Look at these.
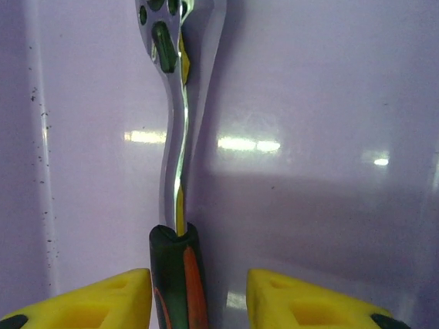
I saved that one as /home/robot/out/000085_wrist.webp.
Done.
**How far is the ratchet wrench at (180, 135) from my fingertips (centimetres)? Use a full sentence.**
The gap from the gripper tips to the ratchet wrench at (180, 135) is around 4.6 cm.

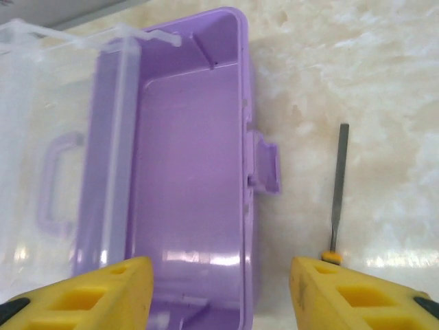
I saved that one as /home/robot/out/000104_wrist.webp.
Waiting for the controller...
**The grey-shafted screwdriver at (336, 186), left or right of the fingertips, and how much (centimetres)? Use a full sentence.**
The lateral move that lines the hand up with the grey-shafted screwdriver at (336, 186) is 10.4 cm right.

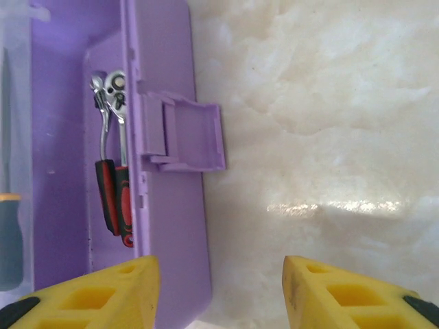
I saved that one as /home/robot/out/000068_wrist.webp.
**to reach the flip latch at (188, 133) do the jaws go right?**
No

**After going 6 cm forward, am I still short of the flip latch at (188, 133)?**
Yes

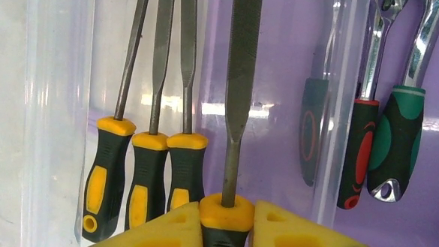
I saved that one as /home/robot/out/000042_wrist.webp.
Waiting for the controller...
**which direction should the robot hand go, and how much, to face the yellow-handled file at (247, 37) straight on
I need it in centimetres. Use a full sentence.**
For the TCP to aim directly at the yellow-handled file at (247, 37), the required in-plane correction is 0.6 cm right and 5.5 cm up.

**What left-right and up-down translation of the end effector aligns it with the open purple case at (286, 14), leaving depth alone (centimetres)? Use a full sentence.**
The alignment correction needed for the open purple case at (286, 14) in the gripper's own frame is 4.1 cm right and 4.4 cm up.

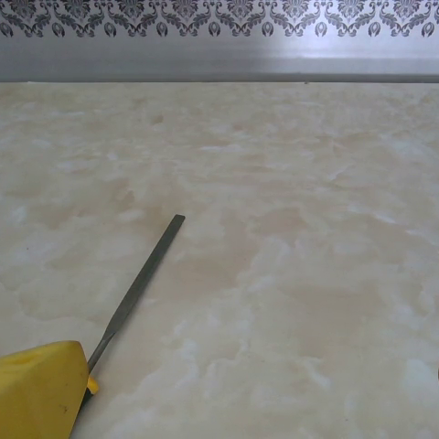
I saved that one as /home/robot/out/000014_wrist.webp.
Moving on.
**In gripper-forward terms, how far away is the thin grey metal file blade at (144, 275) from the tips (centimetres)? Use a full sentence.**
Ignoring sideways offset, the thin grey metal file blade at (144, 275) is ahead of the fingertips along the tool axis by 10.8 cm.

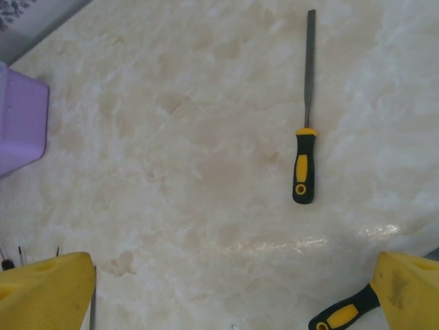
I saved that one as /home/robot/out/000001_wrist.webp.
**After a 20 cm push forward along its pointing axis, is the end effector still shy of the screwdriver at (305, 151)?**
No

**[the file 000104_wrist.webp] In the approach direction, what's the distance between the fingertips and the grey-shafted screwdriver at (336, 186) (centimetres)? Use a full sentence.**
The gripper's remaining advance to be level with the grey-shafted screwdriver at (336, 186) is 13.8 cm.

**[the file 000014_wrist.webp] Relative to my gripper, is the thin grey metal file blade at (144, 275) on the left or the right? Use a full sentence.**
For alignment with the thin grey metal file blade at (144, 275), the direction of travel is left.

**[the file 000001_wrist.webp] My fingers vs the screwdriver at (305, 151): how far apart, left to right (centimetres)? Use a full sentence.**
Taken left-right from the claw, the screwdriver at (305, 151) is located 5.9 cm right.

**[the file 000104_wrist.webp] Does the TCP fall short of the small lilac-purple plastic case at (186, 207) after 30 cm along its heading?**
No

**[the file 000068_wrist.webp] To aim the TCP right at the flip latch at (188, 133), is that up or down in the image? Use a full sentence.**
Per the wrist feed, pointing the jaws at the flip latch at (188, 133) needs a move up.

